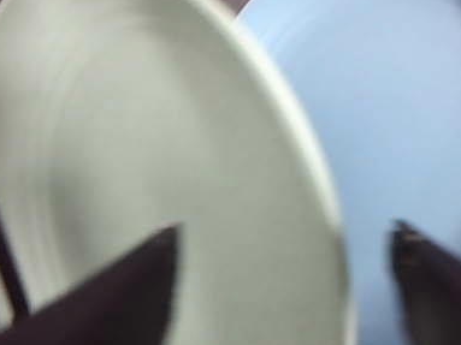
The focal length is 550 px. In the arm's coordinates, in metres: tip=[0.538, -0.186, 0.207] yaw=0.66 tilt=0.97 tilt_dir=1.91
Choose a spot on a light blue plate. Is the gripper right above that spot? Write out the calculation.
Light blue plate: pixel (436, 79)
Spot straight below the gripper: (232, 281)
Error right in the image ≈ 0.101 m
Error up in the image ≈ 0.110 m
Image right, in the arm's axes = (cos(yaw), sin(yaw)) = (cos(0.66), sin(0.66)) = (0.790, 0.613)
Image up, in the arm's axes = (-sin(yaw), cos(yaw)) = (-0.613, 0.790)
Move = error right × image right + error up × image up = 0.101 × (0.790, 0.613) + 0.110 × (-0.613, 0.790) = (0.012, 0.149) m
New position = tip + move = (0.538, -0.186) + (0.012, 0.149) = (0.550, -0.037) m
Distance to move = √(0.012² + 0.149²) = 0.149 m
Lined up (within 0.02 m)? 0.149 ≥ 0.02, so no
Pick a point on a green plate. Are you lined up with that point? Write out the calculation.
Green plate: pixel (128, 116)
Spot straight below the gripper: (232, 281)
Error right in the image ≈ -0.036 m
Error up in the image ≈ 0.060 m
Image right, in the arm's axes = (cos(yaw), sin(yaw)) = (cos(0.66), sin(0.66)) = (0.790, 0.613)
Image up, in the arm's axes = (-sin(yaw), cos(yaw)) = (-0.613, 0.790)
Move = error right × image right + error up × image up = -0.036 × (0.790, 0.613) + 0.060 × (-0.613, 0.790) = (-0.065, 0.025) m
New position = tip + move = (0.538, -0.186) + (-0.065, 0.025) = (0.473, -0.161) m
Distance to move = √((-0.065)² + 0.025²) = 0.070 m
Lined up (within 0.02 m)? 0.070 ≥ 0.02, so no
